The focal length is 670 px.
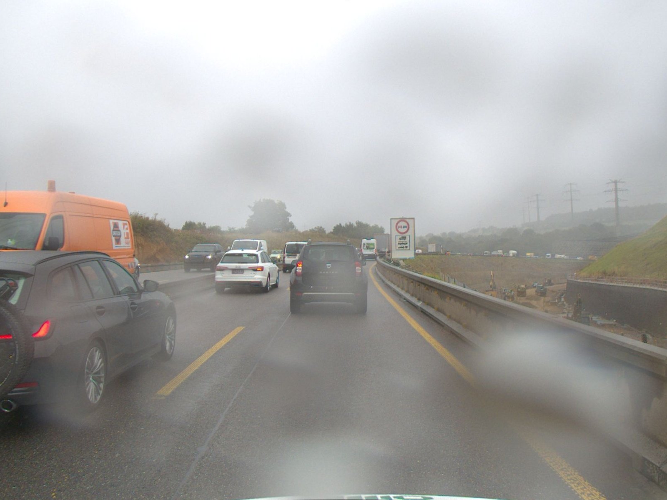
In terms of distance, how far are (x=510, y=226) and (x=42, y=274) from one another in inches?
1209

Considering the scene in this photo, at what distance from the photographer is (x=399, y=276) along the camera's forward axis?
23.0 metres

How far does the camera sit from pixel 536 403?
261 inches

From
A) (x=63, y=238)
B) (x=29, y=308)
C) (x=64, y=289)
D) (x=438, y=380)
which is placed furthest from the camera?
(x=438, y=380)

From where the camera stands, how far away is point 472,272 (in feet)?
111

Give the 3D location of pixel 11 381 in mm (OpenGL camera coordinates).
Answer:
(-2278, -890, -4816)

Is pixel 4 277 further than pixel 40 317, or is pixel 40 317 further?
pixel 40 317

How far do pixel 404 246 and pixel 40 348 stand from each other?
98.1ft

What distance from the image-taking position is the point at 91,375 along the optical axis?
5.18 m

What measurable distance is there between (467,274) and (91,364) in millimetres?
30077

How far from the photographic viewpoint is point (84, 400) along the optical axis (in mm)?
5922

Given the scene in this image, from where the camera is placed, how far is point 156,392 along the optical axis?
6955mm

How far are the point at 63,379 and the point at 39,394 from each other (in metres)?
0.19

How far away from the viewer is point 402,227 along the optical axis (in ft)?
113

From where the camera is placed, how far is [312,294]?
14.9 metres

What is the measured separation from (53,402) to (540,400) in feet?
14.6

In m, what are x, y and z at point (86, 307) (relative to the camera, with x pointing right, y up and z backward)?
(-2.16, -0.48, -5.93)

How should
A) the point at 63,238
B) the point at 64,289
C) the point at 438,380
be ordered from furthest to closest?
1. the point at 438,380
2. the point at 63,238
3. the point at 64,289

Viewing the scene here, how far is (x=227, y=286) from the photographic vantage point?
863 inches

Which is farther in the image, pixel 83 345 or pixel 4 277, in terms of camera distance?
pixel 83 345

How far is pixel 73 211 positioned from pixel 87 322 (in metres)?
9.10

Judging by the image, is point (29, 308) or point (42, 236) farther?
point (42, 236)

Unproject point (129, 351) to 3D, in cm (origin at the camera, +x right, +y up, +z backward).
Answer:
(-216, -103, -720)
